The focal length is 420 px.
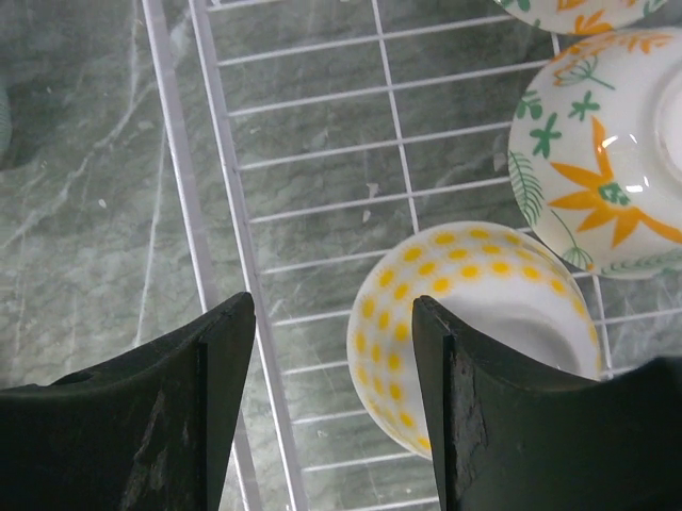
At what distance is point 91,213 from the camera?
25.5cm

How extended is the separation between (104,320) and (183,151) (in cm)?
11.6

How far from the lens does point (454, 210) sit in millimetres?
253

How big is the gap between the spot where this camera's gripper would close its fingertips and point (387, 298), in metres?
0.03

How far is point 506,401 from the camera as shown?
0.06 m

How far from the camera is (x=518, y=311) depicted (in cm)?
15.9

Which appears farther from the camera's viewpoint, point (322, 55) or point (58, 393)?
point (322, 55)

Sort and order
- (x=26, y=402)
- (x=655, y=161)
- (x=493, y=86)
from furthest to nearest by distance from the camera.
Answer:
(x=493, y=86) > (x=655, y=161) > (x=26, y=402)

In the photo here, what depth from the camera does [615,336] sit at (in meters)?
0.26

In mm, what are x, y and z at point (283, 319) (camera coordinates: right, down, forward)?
(-40, 41, 257)

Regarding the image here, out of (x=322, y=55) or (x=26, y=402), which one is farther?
(x=322, y=55)

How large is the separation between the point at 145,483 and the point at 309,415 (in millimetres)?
196

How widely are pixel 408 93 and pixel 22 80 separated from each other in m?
0.23

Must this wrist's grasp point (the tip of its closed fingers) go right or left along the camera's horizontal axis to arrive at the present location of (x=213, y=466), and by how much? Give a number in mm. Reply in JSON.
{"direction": "left", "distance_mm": 32}

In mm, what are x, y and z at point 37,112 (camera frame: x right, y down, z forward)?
(-189, -85, 252)

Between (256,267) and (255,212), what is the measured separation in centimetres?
3.4

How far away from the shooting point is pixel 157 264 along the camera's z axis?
25.6 centimetres

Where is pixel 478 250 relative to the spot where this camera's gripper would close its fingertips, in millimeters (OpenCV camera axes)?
(56, -18, 21)

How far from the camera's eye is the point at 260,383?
0.850ft

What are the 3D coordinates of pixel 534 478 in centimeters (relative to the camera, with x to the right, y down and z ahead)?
(2.7, 3.3, 6.0)

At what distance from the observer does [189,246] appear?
256mm

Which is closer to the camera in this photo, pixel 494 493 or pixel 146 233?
pixel 494 493

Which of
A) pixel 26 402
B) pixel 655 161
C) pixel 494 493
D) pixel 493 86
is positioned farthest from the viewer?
pixel 493 86

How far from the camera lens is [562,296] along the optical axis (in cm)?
16.1

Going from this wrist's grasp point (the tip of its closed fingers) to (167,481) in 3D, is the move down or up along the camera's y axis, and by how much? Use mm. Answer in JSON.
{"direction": "down", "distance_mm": 28}

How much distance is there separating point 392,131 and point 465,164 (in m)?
0.05

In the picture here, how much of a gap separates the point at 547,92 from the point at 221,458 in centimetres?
19.7
